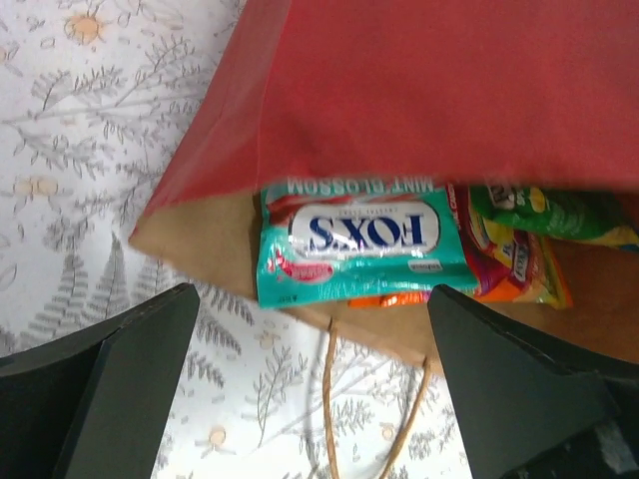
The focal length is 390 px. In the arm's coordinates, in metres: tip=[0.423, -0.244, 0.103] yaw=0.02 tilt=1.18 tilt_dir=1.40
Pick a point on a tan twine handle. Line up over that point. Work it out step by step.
Tan twine handle: at (400, 439)
Spot straight below the gripper: (252, 312)
Offset right in the image: about 0.099 m
Offset up in the image: about -0.077 m
Image right, in the arm's axes = (cos(yaw), sin(yaw)) = (cos(0.02), sin(0.02)) = (1.000, 0.020)
Image up, in the arm's axes = (-sin(yaw), cos(yaw)) = (-0.020, 1.000)
Move = offset right * image right + offset up * image up = 0.099 * (1.000, 0.020) + (-0.077) * (-0.020, 1.000) = (0.101, -0.075) m
Goal = tip + move = (0.423, -0.244) + (0.101, -0.075) = (0.524, -0.319) m
Distance to move = sqrt(0.101^2 + (-0.075)^2) = 0.126 m
Already lined up (within 0.02 m)? 0.126 >= 0.02, so no
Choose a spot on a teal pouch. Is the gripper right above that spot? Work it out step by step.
Teal pouch: at (342, 239)
Spot straight below the gripper: (252, 312)
Offset right in the image: about 0.042 m
Offset up in the image: about 0.041 m
Image right, in the arm's axes = (cos(yaw), sin(yaw)) = (cos(0.02), sin(0.02)) = (1.000, 0.020)
Image up, in the arm's axes = (-sin(yaw), cos(yaw)) = (-0.020, 1.000)
Move = offset right * image right + offset up * image up = 0.042 * (1.000, 0.020) + 0.041 * (-0.020, 1.000) = (0.041, 0.042) m
Goal = tip + move = (0.423, -0.244) + (0.041, 0.042) = (0.464, -0.202) m
Distance to move = sqrt(0.041^2 + 0.042^2) = 0.059 m
Lined up (within 0.02 m)? 0.059 >= 0.02, so no
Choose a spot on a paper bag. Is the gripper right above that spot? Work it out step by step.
Paper bag: at (471, 92)
Spot straight below the gripper: (252, 312)
Offset right in the image: about 0.025 m
Offset up in the image: about 0.055 m
Image right, in the arm's axes = (cos(yaw), sin(yaw)) = (cos(0.02), sin(0.02)) = (1.000, 0.020)
Image up, in the arm's axes = (-sin(yaw), cos(yaw)) = (-0.020, 1.000)
Move = offset right * image right + offset up * image up = 0.025 * (1.000, 0.020) + 0.055 * (-0.020, 1.000) = (0.024, 0.056) m
Goal = tip + move = (0.423, -0.244) + (0.024, 0.056) = (0.447, -0.188) m
Distance to move = sqrt(0.024^2 + 0.056^2) = 0.061 m
Lined up (within 0.02 m)? 0.061 >= 0.02, so no
